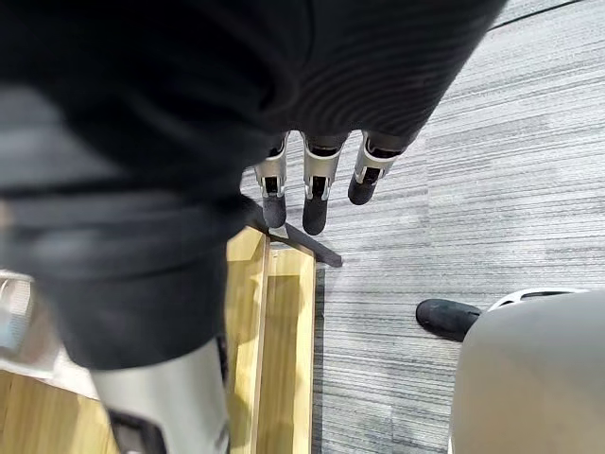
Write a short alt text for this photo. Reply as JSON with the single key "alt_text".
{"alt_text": "Wrist-camera view of a robot hand with black-tipped metallic fingers above a streaked floor, next to a light wooden structure."}
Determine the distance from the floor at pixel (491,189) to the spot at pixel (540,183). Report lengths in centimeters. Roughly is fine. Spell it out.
Seven centimetres
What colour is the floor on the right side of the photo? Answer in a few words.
Streaky grey
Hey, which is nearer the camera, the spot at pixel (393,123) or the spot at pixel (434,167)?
The spot at pixel (393,123)
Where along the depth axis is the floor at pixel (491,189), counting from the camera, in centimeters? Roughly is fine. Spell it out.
Fifty-two centimetres
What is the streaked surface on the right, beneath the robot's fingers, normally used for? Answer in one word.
Walking
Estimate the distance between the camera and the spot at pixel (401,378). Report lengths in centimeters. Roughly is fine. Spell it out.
Fifty-one centimetres
